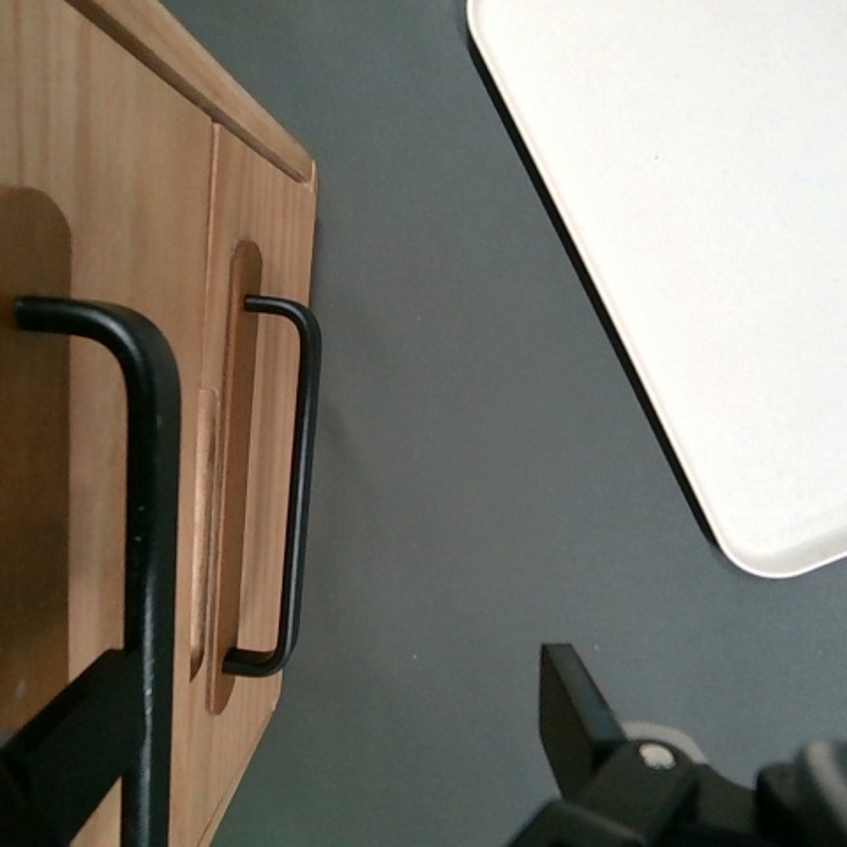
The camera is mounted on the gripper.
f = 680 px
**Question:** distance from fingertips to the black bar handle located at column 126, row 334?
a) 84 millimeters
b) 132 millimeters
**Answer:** a)

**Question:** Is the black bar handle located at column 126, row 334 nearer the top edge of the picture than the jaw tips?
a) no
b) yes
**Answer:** b)

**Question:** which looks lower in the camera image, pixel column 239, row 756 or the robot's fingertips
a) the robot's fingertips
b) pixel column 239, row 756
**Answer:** b)

